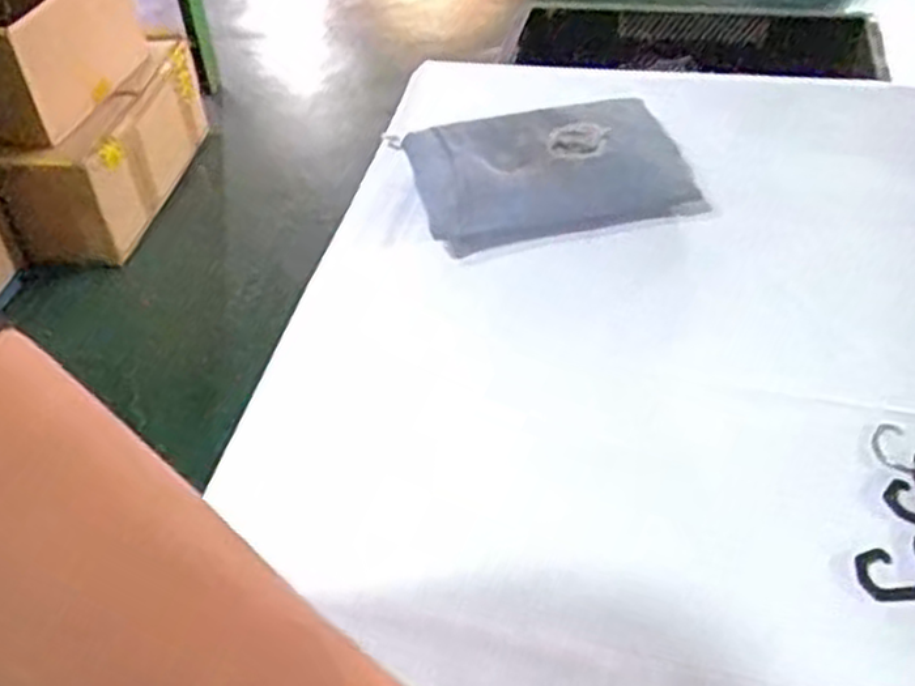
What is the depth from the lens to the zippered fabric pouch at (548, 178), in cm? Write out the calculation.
Edges: (420, 202), (682, 153)
Actual size parallel to the image plane ≈ 16.7 cm
Size in the image = √((682 − 420)² + (202 − 153)²) = 267 px
Focal length ≈ 1010 px
Distance = focal length × actual size ÷ size in the image = 1010 × 16.7 ÷ 267 = 63.2 cm
